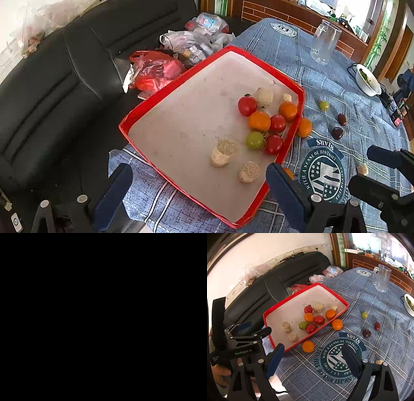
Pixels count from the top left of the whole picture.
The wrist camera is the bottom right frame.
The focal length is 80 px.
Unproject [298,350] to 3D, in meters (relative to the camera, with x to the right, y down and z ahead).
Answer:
(-0.038, 0.105, 0.233)

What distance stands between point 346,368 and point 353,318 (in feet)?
0.559

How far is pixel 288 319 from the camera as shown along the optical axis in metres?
0.303

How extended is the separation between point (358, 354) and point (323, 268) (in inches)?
48.21

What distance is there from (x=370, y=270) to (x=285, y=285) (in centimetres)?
116.1

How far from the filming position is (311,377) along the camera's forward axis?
17.4 centimetres

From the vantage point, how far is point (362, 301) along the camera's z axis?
11.58 inches

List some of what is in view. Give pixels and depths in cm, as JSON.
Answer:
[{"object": "red tray", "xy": [292, 315], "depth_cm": 31.1}, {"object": "blue plaid tabletop", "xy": [356, 297], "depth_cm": 31.2}, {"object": "black sofa", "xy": [290, 275], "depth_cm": 89.4}, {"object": "small green fruit", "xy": [364, 315], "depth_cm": 23.6}]

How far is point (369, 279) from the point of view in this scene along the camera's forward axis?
0.390 meters

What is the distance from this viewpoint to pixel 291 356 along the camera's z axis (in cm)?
21.9

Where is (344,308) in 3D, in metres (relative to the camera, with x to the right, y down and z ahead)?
(0.128, -0.032, 0.282)

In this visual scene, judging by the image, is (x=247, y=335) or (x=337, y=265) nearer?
(x=247, y=335)

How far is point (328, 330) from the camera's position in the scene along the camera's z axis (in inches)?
9.96

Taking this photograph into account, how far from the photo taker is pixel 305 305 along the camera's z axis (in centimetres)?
32.9

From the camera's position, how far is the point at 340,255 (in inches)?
44.15

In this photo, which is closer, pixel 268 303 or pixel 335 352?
pixel 335 352

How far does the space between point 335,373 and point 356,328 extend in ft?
0.509

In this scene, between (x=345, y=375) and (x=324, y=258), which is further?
(x=324, y=258)
